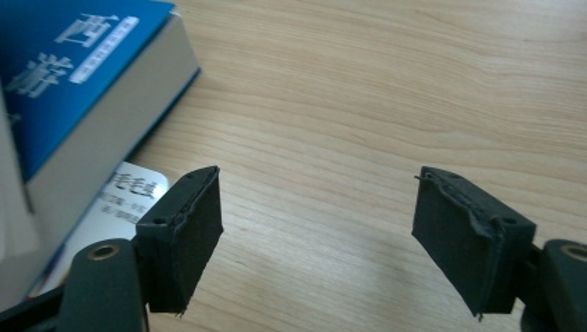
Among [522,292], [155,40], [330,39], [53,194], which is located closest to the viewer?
[522,292]

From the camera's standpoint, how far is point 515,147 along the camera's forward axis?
144 mm

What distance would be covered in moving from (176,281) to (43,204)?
0.091 m

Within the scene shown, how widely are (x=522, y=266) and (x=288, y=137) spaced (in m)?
0.115

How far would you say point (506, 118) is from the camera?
15.2 centimetres

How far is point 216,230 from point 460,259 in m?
0.065

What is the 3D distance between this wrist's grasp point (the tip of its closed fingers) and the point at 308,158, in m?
0.041

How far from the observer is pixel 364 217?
134 millimetres

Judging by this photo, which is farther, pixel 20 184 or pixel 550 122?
pixel 550 122

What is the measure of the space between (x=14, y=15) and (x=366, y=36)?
0.199 metres

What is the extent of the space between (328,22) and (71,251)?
0.635 feet

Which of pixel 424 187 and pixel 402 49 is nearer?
pixel 424 187

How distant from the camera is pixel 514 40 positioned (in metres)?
0.178

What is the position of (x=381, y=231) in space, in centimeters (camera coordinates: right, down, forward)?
(3.8, 2.9, 13.0)

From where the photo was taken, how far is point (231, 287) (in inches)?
4.91

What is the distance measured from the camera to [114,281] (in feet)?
0.169

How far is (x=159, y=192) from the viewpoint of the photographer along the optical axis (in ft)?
0.449

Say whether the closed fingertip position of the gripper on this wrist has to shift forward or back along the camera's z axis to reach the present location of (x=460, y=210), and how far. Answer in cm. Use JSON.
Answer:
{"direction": "back", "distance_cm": 3.8}

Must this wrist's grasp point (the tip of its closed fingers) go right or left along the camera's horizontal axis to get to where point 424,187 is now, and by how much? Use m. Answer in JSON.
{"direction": "right", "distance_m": 0.031}

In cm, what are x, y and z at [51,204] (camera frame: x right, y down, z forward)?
(-9.7, 1.5, 12.0)

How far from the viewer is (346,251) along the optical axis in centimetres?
12.7

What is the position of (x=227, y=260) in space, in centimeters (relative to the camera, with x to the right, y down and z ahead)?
(-2.8, 4.1, 13.0)

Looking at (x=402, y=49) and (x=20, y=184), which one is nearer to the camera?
(x=20, y=184)

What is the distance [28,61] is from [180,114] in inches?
2.80

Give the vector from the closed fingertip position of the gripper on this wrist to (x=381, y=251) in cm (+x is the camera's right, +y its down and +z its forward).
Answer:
(2.8, 2.9, 1.4)

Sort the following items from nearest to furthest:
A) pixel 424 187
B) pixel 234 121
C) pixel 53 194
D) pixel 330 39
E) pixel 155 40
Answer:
pixel 424 187
pixel 53 194
pixel 155 40
pixel 234 121
pixel 330 39

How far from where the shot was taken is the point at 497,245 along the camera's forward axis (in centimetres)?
6.2
